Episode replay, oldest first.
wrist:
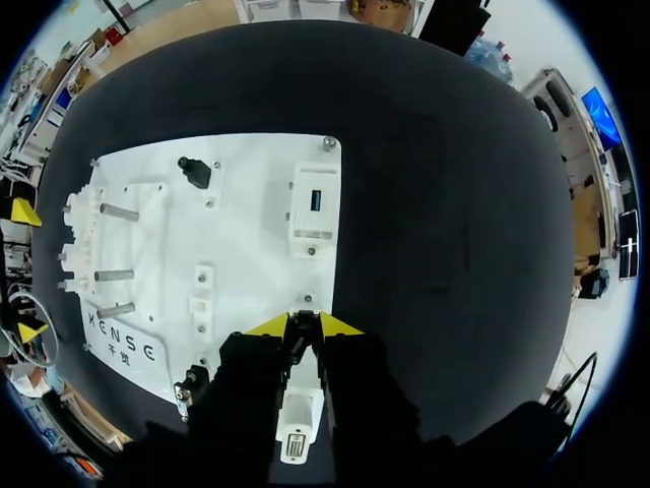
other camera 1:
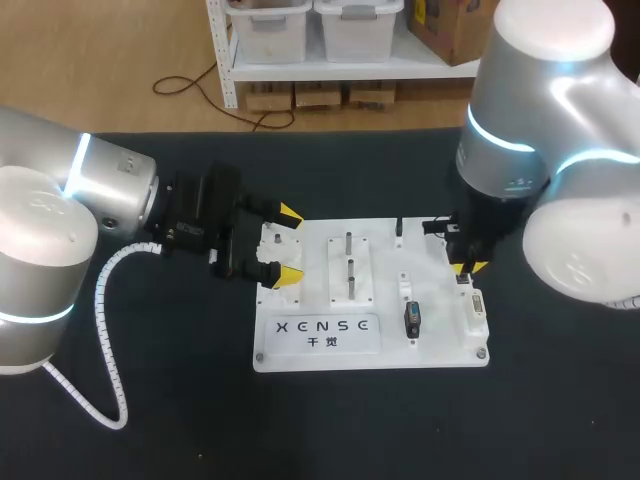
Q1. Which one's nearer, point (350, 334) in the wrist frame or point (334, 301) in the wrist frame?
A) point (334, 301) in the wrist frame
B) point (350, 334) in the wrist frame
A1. B)

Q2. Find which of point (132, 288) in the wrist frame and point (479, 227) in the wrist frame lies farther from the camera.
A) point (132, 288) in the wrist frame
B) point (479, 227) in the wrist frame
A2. B)

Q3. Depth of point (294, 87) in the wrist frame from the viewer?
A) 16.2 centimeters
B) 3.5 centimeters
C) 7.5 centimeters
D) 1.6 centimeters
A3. A)

